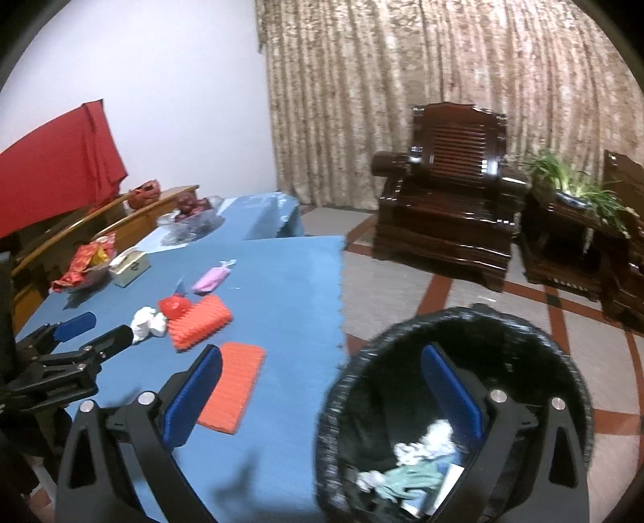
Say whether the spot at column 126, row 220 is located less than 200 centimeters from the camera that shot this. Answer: Yes
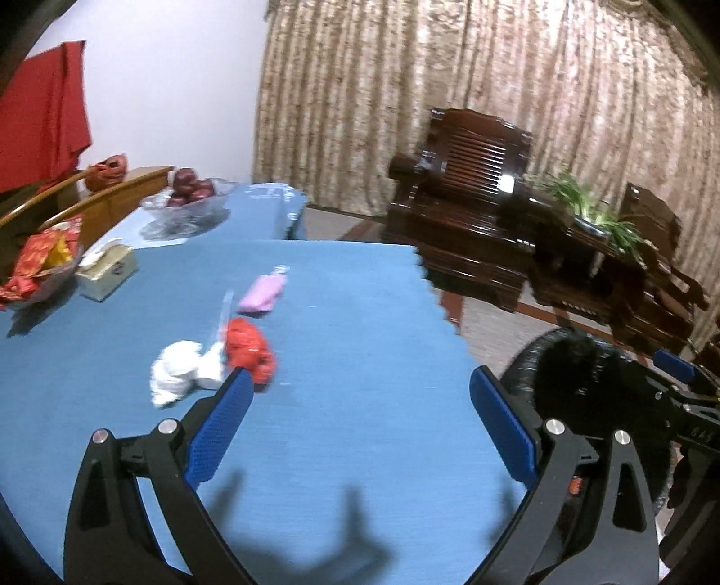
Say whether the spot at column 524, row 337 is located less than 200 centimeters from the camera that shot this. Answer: Yes
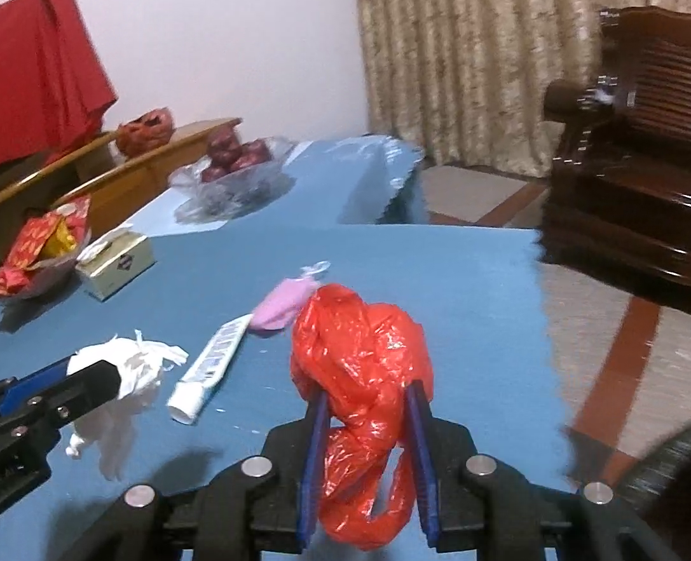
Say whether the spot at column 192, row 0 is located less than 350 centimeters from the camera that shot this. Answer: Yes
